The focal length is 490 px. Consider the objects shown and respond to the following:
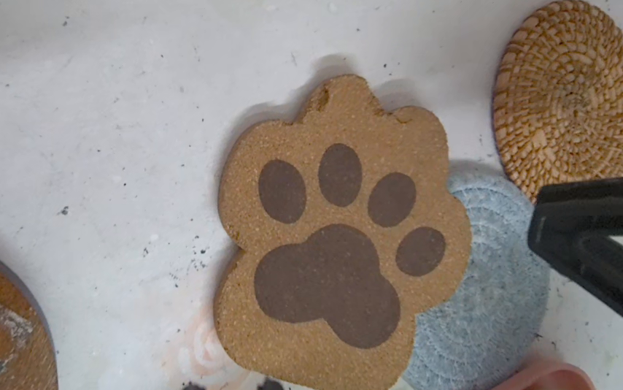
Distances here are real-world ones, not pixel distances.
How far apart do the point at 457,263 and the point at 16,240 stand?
0.629 ft

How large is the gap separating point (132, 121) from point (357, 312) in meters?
0.124

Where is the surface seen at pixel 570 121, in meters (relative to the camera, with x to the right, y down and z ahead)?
(0.136, -0.039, 0.288)

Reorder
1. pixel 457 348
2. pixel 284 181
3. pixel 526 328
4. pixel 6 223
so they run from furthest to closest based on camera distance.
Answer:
pixel 526 328 > pixel 457 348 > pixel 284 181 > pixel 6 223

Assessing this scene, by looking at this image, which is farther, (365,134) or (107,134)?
(365,134)

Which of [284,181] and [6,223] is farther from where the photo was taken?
[284,181]

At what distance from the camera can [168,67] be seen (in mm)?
179

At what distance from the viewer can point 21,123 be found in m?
0.156

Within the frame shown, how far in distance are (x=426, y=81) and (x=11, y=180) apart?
185 mm

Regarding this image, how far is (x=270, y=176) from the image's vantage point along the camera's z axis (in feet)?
0.655

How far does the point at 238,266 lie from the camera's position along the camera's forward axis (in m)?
0.197

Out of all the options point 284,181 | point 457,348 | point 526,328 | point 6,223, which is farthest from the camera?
point 526,328

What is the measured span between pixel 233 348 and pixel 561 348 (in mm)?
202

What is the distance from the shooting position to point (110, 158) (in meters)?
0.172

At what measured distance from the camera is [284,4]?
20.0cm

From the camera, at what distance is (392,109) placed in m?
0.235

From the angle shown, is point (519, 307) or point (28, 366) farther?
point (519, 307)

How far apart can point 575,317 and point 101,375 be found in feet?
0.858

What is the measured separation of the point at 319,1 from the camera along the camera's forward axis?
0.682ft

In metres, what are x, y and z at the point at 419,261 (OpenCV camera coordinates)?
(0.046, 0.027, 0.240)

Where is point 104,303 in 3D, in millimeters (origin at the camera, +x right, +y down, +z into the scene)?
(-78, 37, 178)

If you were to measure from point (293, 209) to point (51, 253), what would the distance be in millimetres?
95

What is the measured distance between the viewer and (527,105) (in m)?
0.271
